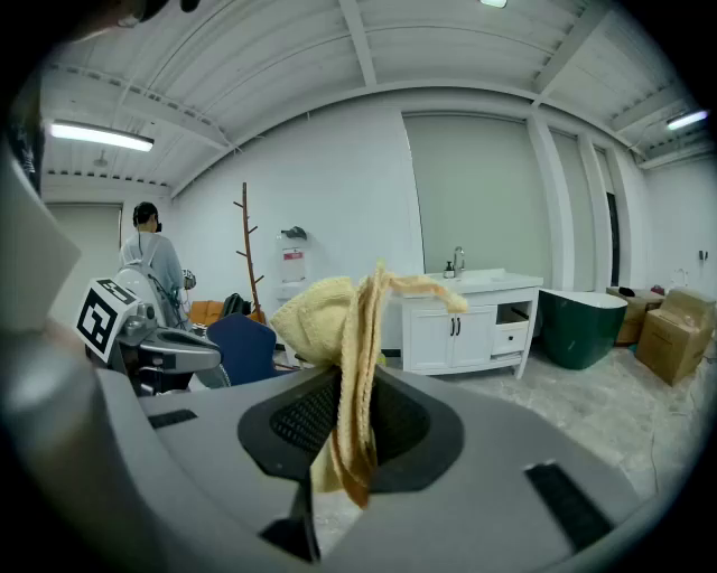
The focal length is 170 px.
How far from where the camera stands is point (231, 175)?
178.4 centimetres

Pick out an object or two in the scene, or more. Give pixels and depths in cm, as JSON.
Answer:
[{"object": "crumpled pale-yellow terry cloth", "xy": [326, 319], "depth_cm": 9.6}]

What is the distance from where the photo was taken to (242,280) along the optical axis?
1.940 m

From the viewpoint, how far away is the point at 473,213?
138.2 cm

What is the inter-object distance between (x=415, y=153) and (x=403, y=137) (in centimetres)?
20.3

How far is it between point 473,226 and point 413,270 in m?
0.742

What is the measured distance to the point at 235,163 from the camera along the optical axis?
1.744 m

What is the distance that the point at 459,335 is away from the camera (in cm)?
101.8

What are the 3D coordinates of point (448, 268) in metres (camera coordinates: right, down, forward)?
(0.770, -0.136, 1.343)

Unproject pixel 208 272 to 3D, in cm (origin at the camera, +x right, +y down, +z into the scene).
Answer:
(-229.2, -17.5, 209.8)

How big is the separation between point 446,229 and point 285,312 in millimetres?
1703

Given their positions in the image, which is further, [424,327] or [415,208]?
[415,208]

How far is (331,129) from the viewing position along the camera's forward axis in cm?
143.3

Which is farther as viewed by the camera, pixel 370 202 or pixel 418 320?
pixel 370 202

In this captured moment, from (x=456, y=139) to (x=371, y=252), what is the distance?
60.69 inches

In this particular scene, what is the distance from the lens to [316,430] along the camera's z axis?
2.86 inches

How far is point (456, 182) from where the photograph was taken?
4.516 ft

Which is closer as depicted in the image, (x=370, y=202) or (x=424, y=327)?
(x=424, y=327)
